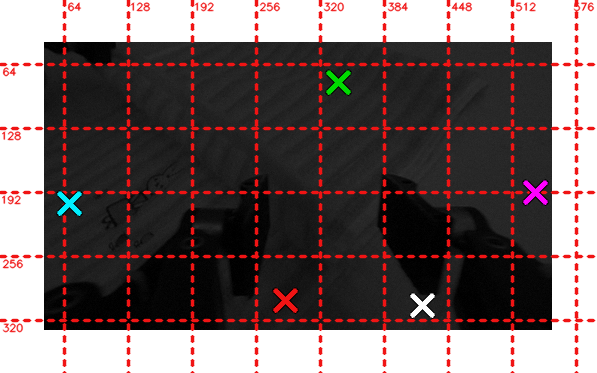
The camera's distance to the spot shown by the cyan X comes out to 17.9 cm.
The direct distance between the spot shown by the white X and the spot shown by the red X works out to 6.3 cm.
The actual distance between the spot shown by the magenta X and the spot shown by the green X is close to 16.0 cm.
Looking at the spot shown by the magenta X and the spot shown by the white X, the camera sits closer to the spot shown by the white X.
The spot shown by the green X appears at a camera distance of 22.8 cm.
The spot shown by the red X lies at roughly 12.4 cm from the camera.
